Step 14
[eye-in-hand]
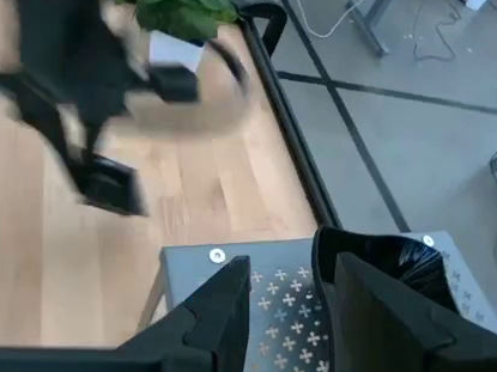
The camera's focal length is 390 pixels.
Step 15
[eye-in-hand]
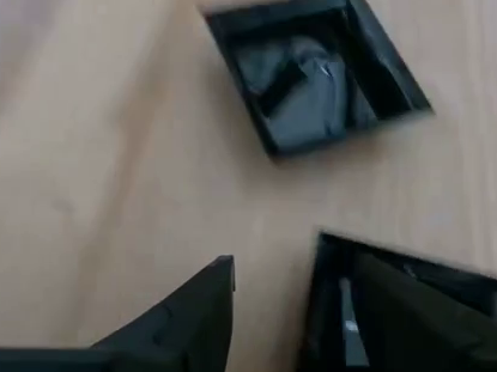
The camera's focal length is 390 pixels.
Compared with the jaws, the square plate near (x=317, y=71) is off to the right.
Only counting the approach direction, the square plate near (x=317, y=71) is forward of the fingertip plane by 5.5cm.
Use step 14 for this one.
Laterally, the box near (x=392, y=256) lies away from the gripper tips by 7.2cm right.
